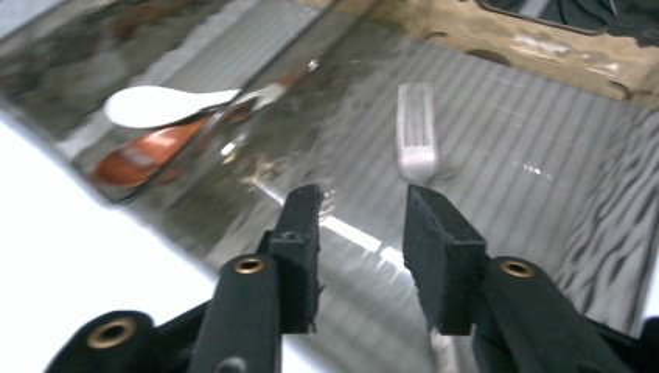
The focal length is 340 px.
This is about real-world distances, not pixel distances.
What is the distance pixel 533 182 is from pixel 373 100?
0.12 m

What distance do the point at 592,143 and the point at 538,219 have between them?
7.0 cm

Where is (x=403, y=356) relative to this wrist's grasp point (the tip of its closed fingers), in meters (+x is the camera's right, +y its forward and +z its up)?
(0.028, 0.054, -0.078)

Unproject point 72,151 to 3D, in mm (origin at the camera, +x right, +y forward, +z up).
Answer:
(-204, 267, 28)

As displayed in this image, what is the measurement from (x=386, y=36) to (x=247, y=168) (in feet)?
0.54

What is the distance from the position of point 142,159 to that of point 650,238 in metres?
0.26

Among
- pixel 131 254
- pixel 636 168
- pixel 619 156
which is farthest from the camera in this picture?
pixel 131 254

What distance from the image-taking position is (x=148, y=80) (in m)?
0.30

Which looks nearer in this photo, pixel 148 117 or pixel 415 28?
pixel 148 117

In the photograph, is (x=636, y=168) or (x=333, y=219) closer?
(x=636, y=168)

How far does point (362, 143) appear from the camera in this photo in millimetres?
233

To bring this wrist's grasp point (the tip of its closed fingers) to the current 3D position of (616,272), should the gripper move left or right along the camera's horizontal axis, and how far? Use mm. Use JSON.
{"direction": "right", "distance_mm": 92}

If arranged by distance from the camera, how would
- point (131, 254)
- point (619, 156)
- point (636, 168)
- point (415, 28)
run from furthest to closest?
point (415, 28) → point (131, 254) → point (619, 156) → point (636, 168)

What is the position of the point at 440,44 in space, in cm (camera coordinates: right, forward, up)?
(9.1, 27.6, 11.7)

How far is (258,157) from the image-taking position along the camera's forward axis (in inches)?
9.34

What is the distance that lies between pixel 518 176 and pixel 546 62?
10.1 cm

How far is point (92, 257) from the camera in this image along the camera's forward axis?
21.6 centimetres

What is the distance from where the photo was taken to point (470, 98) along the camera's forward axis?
0.797 feet

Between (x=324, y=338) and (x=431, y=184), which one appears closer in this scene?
(x=324, y=338)

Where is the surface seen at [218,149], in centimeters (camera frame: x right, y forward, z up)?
(-5.5, 16.8, 1.8)

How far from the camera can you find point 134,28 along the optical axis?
28.2cm

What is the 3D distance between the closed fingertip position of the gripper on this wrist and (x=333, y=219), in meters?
0.10

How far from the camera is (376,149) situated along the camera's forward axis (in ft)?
0.75

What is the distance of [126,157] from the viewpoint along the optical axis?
0.23 metres

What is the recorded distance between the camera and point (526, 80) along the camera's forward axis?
0.808ft

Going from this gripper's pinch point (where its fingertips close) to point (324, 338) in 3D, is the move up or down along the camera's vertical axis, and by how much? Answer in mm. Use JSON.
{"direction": "down", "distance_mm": 72}

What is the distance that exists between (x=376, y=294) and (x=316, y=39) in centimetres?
14.6
